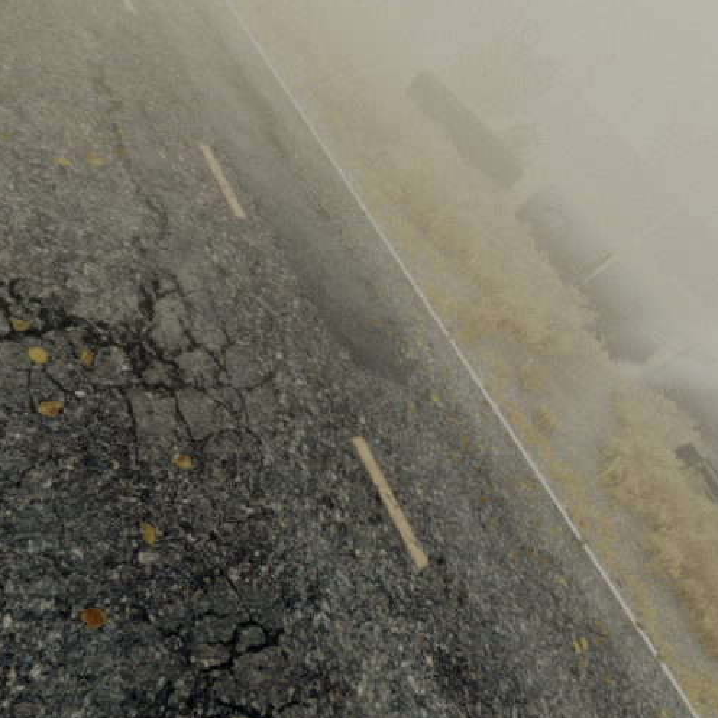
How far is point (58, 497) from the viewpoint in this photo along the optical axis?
10.2 ft

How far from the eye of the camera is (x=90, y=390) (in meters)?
3.70

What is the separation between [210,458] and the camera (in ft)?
12.8

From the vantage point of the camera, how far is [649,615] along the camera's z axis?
22.2 ft

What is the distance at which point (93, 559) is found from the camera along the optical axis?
298 centimetres

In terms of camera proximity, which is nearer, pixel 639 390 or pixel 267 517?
pixel 267 517

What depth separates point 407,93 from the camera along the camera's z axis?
19.5 meters

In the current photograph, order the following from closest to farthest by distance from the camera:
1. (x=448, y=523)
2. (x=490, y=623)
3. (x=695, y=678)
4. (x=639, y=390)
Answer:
1. (x=490, y=623)
2. (x=448, y=523)
3. (x=695, y=678)
4. (x=639, y=390)

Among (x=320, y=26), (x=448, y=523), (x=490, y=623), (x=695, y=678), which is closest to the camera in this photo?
(x=490, y=623)

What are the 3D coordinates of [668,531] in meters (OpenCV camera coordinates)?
(6.25, 3.52, 9.05)

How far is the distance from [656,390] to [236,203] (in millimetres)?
15210

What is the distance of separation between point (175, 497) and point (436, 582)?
2658 millimetres

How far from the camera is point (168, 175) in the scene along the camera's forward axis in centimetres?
608

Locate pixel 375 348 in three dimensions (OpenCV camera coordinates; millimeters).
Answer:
(238, -125, 6522)

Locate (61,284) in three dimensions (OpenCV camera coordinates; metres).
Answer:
(-2.61, -0.64, 4.16)

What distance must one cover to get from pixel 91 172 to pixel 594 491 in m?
9.30

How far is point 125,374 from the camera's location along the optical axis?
3.96 metres

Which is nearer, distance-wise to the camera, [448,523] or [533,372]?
[448,523]

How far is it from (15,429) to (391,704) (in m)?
3.46

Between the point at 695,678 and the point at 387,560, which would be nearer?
the point at 387,560

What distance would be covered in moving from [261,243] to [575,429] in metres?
7.64
